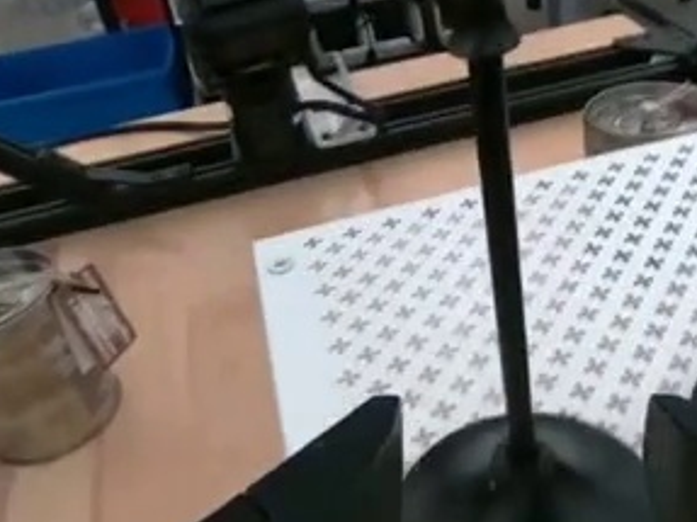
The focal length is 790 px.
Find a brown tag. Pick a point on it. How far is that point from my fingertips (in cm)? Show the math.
Where the fingertips would meet: pixel (519, 424), depth ≈ 10.9 cm
Brown tag: pixel (95, 319), depth ≈ 41.4 cm
Forward = object depth - fingertip depth = 41.4 - 10.9 = 30.5 cm
Right of the fingertips ≈ -19.3 cm
Down from the fingertips ≈ -0.3 cm
Total distance = √(forward² + right² + down²) = √(30.5² + (-19.3)² + (-0.3)²) = 36.1 cm
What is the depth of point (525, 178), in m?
0.33
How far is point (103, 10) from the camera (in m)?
2.46
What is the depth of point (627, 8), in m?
3.08
